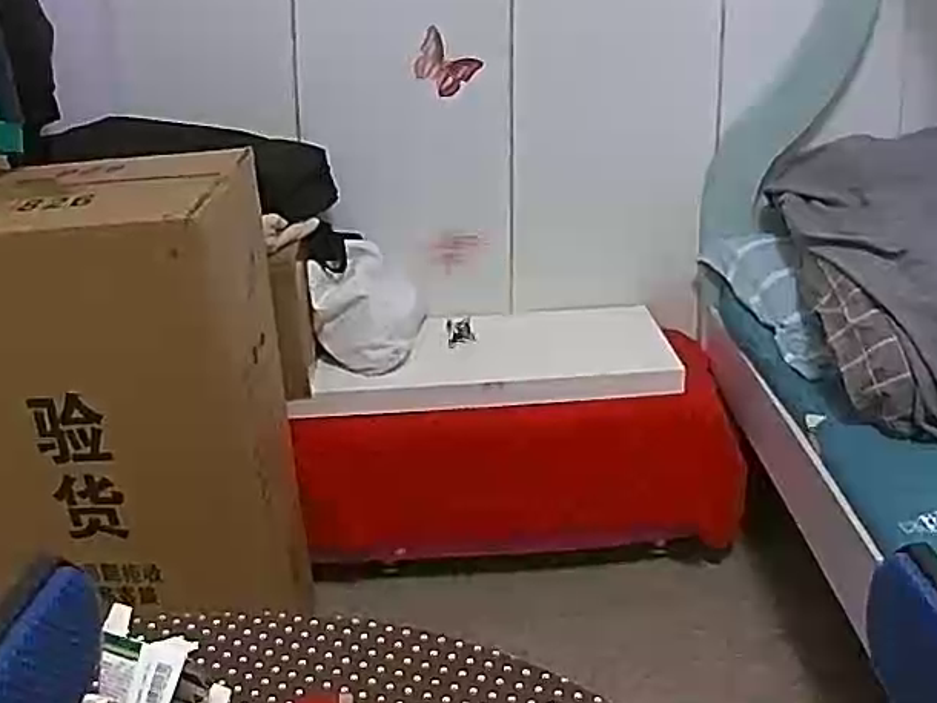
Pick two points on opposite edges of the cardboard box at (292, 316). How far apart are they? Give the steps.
Physical span ≈ 24.8 cm
Endpoints: (285, 251), (302, 396)
Apparent span = √((302 - 285)² + (396 - 251)²) = 146 px
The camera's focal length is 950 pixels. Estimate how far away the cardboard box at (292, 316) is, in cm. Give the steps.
Distance from the camera = focal length · physical span / apparent span = 950 · 24.8 / 146 = 161.4 cm
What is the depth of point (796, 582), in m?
1.647
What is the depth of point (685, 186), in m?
1.833
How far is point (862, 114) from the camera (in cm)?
178.5
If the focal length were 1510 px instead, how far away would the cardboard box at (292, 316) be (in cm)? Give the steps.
Distance from the camera = focal length · physical span / apparent span = 1510 · 24.8 / 146 = 256.5 cm
